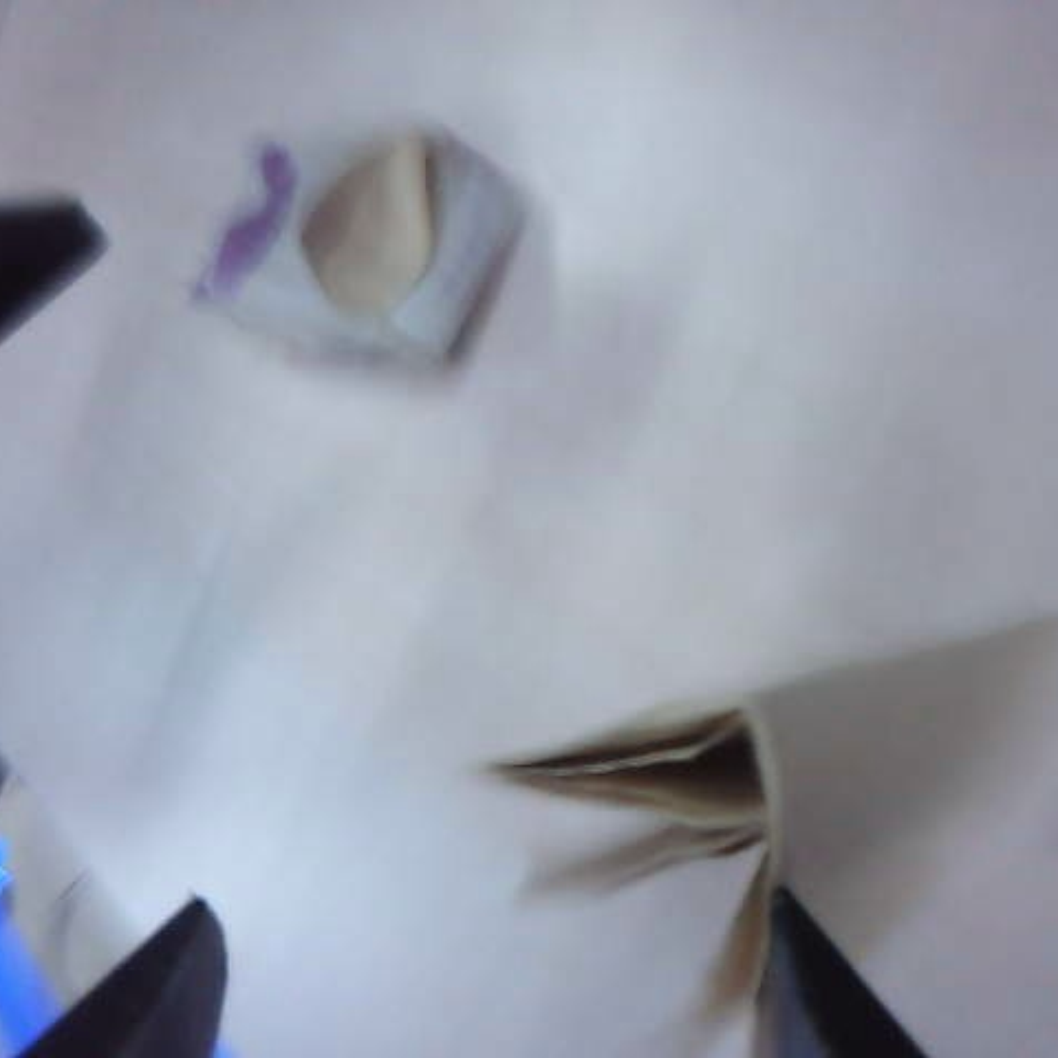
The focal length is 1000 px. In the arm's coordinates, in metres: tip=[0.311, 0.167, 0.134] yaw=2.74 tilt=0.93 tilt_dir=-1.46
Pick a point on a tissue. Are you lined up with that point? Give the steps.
Tissue: pixel (761, 772)
Where the gripper would land if lowered vertically: (867, 848)
Offset right in the picture ≈ -0.018 m
Offset up in the picture ≈ 0.013 m
Picture right, in the arm's axes = (cos(yaw), sin(yaw)) = (cos(2.74), sin(2.74)) = (-0.920, 0.391)
Picture up, in the arm's axes = (-sin(yaw), cos(yaw)) = (-0.391, -0.920)
Move = offset right * picture right + offset up * picture up = -0.018 * (-0.920, 0.391) + 0.013 * (-0.391, -0.920) = (0.011, -0.019) m
New position = tip + move = (0.311, 0.167) + (0.011, -0.019) = (0.322, 0.148) m
Length of the move = sqrt(0.011^2 + (-0.019)^2) = 0.022 m
Lined up (within 0.02 m)? 0.022 >= 0.02, so no
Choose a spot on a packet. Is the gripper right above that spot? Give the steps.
Packet: pixel (366, 247)
Where the gripper would land if lowered vertically: (867, 848)
Offset right in the picture ≈ -0.108 m
Offset up in the picture ≈ 0.134 m
Picture right, in the arm's axes = (cos(yaw), sin(yaw)) = (cos(2.74), sin(2.74)) = (-0.920, 0.391)
Picture up, in the arm's axes = (-sin(yaw), cos(yaw)) = (-0.391, -0.920)
Move = offset right * picture right + offset up * picture up = -0.108 * (-0.920, 0.391) + 0.134 * (-0.391, -0.920) = (0.047, -0.166) m
New position = tip + move = (0.311, 0.167) + (0.047, -0.166) = (0.358, 0.001) m
Length of the move = sqrt(0.047^2 + (-0.166)^2) = 0.173 m
Lined up (within 0.02 m)? 0.173 >= 0.02, so no
